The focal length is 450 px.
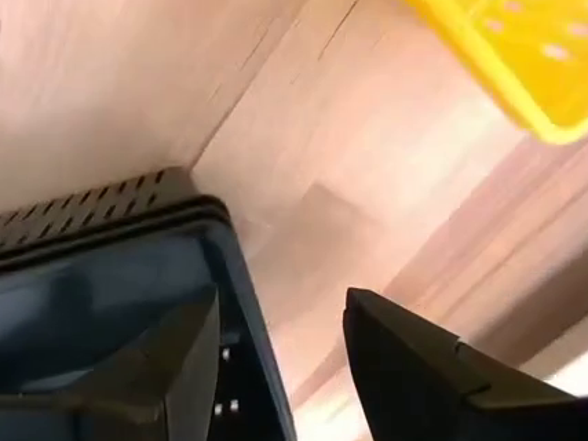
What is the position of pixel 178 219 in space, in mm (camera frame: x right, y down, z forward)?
(-35, 0, 131)

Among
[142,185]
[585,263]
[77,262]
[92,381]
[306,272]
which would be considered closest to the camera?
[92,381]

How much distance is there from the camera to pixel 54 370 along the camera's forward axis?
20.8 cm

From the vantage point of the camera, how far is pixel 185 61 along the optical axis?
0.151 m

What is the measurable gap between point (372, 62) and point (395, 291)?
118mm

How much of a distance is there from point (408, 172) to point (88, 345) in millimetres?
167

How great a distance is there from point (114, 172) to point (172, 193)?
0.037 meters

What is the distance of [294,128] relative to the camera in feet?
0.572

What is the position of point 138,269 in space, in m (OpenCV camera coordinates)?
(-0.067, 0.021, 0.187)

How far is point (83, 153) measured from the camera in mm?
160

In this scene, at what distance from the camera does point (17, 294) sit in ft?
0.592

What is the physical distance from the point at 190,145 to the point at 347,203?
0.073 m

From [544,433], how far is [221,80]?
14.0 centimetres

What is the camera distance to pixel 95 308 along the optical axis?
0.194 metres

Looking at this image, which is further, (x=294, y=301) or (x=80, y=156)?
(x=294, y=301)

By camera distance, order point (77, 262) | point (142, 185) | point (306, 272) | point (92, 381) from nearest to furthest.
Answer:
1. point (92, 381)
2. point (77, 262)
3. point (142, 185)
4. point (306, 272)

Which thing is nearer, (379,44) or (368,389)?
(368,389)

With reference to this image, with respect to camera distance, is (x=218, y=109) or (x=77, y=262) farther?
(x=218, y=109)

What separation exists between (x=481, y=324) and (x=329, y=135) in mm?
153

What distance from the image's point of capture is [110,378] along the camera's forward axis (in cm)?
5.9

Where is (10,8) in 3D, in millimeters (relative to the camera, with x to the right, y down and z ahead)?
(-88, -66, 130)

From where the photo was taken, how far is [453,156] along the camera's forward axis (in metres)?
0.198

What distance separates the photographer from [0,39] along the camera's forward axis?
133 millimetres
